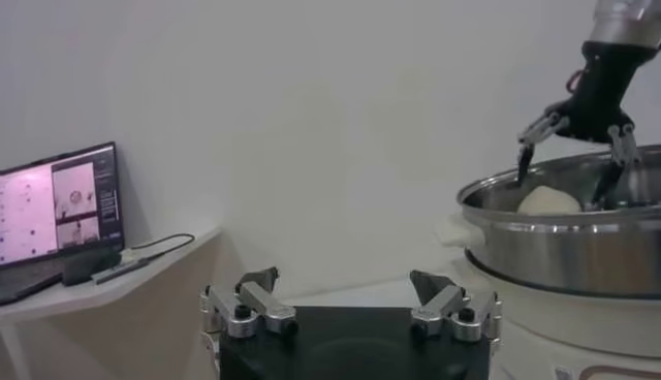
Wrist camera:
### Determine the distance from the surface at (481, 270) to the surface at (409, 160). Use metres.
Around 0.366 m.

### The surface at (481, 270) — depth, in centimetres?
Around 38.8 cm.

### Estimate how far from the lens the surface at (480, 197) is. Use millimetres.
Around 481 mm.

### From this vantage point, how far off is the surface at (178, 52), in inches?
Around 30.3 in.

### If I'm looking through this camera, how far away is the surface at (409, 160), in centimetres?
Around 72.0 cm.

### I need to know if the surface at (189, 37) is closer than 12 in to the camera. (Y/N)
N.

